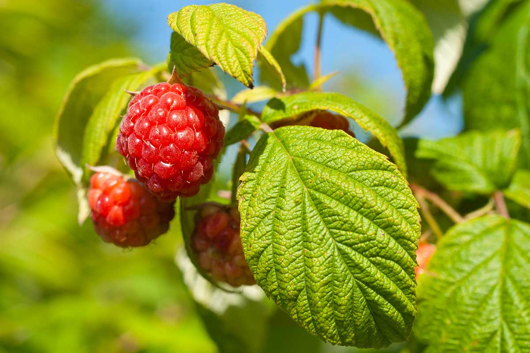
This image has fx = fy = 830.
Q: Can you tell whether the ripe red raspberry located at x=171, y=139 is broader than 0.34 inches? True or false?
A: true
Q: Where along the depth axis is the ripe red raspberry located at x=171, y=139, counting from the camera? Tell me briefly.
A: From the lens, the ripe red raspberry located at x=171, y=139 is about 14.1 centimeters away.
